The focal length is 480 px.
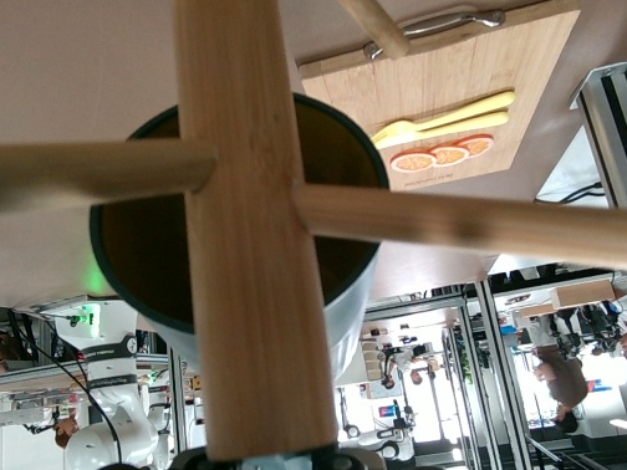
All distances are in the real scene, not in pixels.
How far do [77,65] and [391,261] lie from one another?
0.944 m

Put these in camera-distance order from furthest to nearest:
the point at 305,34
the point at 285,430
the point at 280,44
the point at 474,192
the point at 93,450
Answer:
the point at 93,450
the point at 474,192
the point at 305,34
the point at 280,44
the point at 285,430

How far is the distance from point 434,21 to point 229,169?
38.0 cm

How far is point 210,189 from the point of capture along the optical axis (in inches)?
3.54

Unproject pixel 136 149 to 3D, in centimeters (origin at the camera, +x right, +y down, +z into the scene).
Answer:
(-2.9, -1.4, 8.0)

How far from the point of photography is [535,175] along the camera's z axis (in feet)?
2.623

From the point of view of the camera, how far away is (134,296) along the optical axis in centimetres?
11.8

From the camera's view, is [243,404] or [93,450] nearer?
[243,404]

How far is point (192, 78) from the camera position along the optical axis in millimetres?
98

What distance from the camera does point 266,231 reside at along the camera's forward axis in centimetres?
8.8

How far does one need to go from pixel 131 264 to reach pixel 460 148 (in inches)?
21.51

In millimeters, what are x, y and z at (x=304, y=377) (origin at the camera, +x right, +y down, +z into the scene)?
(-2, 25, 82)

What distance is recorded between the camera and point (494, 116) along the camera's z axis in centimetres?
54.5

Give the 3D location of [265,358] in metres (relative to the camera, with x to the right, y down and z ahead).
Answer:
(-0.008, 0.021, 0.082)

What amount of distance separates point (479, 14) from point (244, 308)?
1.348 feet

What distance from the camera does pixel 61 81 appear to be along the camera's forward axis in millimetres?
417

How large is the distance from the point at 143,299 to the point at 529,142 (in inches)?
26.03

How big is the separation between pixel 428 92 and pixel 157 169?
0.450 m

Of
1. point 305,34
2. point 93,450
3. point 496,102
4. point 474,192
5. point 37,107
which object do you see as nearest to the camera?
point 305,34

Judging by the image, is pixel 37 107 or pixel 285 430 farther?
pixel 37 107

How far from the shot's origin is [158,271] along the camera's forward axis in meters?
0.138

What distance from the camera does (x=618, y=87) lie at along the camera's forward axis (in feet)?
1.699
